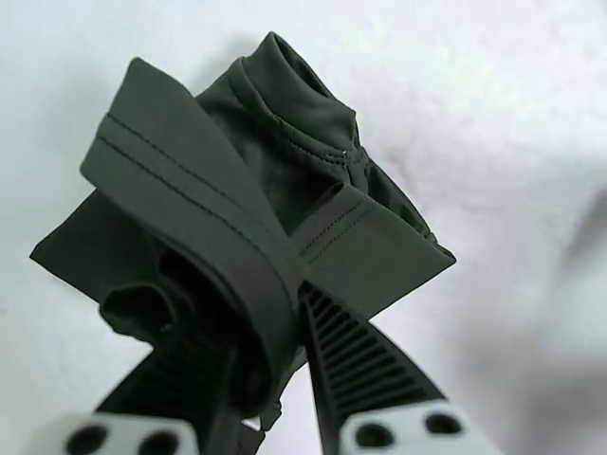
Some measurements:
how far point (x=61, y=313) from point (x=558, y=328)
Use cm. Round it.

Close to 29 centimeters.

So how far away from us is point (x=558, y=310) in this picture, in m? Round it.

0.24 meters.

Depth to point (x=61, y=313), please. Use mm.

The camera is 252 millimeters from point (x=61, y=313).

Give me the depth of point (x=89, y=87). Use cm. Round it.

Its depth is about 22 centimeters.

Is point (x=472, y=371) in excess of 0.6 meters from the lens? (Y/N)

N

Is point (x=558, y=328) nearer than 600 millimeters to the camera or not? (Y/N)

Y

